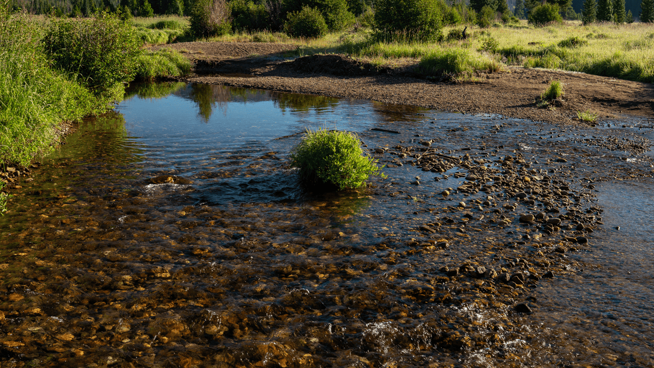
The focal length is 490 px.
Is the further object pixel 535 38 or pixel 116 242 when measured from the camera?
pixel 535 38

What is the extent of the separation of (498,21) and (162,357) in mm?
54796

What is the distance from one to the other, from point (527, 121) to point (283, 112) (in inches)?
299

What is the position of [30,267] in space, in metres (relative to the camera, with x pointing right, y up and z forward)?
(-3.18, -0.89, 5.48)

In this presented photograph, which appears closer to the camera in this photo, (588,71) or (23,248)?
(23,248)

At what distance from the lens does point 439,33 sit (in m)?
29.1

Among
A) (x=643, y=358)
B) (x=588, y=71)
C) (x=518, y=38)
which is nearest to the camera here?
(x=643, y=358)

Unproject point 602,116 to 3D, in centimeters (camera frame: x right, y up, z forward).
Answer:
(855, 210, 1473)

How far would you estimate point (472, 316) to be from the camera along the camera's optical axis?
453cm

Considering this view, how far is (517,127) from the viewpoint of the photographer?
13.2 m

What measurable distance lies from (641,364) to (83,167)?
360 inches

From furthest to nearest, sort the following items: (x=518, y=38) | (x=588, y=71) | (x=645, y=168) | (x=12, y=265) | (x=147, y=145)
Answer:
1. (x=518, y=38)
2. (x=588, y=71)
3. (x=147, y=145)
4. (x=645, y=168)
5. (x=12, y=265)

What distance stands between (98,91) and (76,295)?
39.6 ft

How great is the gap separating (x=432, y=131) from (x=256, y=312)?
9007 mm

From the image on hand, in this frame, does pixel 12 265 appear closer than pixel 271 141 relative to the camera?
Yes

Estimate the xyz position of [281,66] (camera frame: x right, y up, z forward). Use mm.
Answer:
(-2601, 6768, 28028)

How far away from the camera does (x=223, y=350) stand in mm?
4089

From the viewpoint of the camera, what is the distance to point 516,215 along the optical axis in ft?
22.5

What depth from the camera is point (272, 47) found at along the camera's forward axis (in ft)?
114

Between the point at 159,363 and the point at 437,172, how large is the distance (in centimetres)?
630

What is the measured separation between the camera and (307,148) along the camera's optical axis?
8264mm

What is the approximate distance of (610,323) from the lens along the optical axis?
14.4 feet

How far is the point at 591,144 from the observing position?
36.6 feet
